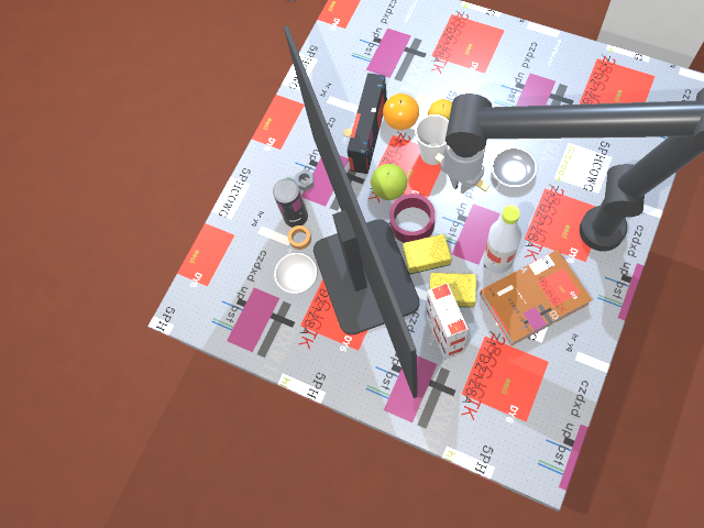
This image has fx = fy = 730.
A straight line from the sponge located at (427, 254) to the box located at (366, 123) would be 30 centimetres long.
A straight line from the monitor located at (331, 263) to the spot at pixel (553, 290) would be 45 centimetres long.
A straight line from the spot at pixel (219, 157) to the cup located at (432, 136) would be 98 centimetres long.
A straight line from the spot at pixel (432, 243) to the spot at pixel (295, 209) would be 29 centimetres long.
A straight line from the spot at pixel (668, 235) to the spot at pixel (174, 26) would be 176 centimetres long.
Relative to the camera, the spot at pixel (219, 157) sits at a depth of 235 centimetres.
